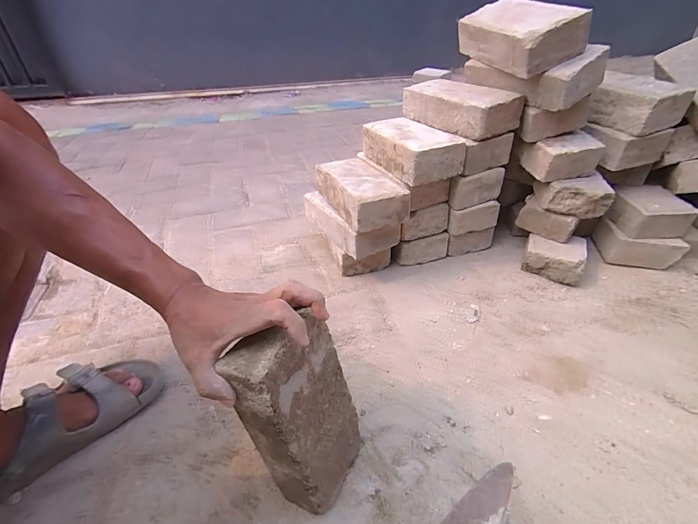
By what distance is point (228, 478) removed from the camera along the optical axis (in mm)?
410

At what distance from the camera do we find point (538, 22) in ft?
1.690

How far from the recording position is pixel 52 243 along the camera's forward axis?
311mm

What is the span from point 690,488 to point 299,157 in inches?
46.31

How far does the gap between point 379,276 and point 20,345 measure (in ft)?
2.060

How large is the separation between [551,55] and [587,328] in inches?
17.40

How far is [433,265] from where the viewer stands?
2.347 feet

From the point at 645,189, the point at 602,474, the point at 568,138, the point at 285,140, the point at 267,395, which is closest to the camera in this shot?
the point at 267,395

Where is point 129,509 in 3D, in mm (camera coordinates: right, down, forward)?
(-250, 280, 384)

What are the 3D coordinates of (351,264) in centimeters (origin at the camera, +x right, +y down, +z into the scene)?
(0.5, 0.6, 67.5)

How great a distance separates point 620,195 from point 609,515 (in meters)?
0.566

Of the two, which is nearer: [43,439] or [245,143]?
[43,439]

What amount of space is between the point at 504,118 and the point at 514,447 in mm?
501

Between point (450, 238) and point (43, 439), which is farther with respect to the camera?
point (450, 238)

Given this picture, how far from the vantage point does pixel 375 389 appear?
504 mm

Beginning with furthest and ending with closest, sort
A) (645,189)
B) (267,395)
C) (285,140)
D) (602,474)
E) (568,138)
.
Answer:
(285,140)
(645,189)
(568,138)
(602,474)
(267,395)

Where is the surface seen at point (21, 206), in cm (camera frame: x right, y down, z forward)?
(-28.3, -4.8, 29.2)

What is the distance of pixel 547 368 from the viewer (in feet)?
1.675

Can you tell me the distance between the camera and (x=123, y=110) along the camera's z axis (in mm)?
1917

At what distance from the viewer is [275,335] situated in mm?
320

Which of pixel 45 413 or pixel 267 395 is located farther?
pixel 45 413

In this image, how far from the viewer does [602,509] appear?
0.370 m
